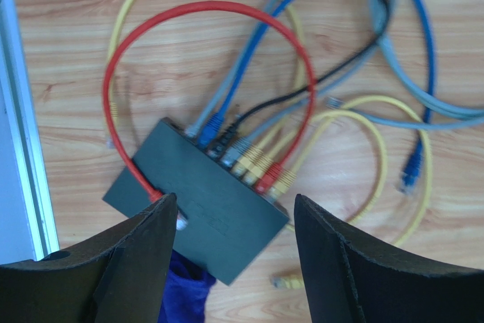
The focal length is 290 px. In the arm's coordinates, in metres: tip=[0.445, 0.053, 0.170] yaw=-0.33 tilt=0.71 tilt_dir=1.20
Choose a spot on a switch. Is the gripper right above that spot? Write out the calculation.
Switch: at (198, 198)
Going straight down, the gripper lands at: (231, 161)
Gap right in the image ≈ -0.031 m
Gap up in the image ≈ -0.036 m
Image right, in the arm's axes = (cos(yaw), sin(yaw)) = (cos(-0.33), sin(-0.33)) = (0.946, -0.324)
Image up, in the arm's axes = (-sin(yaw), cos(yaw)) = (0.324, 0.946)
Move = gap right × image right + gap up × image up = -0.031 × (0.946, -0.324) + (-0.036) × (0.324, 0.946) = (-0.041, -0.024) m
Goal = tip + move = (0.445, 0.053) + (-0.041, -0.024) = (0.404, 0.029) m
Length of the move = √((-0.041)² + (-0.024)²) = 0.048 m
Lined up (within 0.02 m)? 0.048 ≥ 0.02, so no
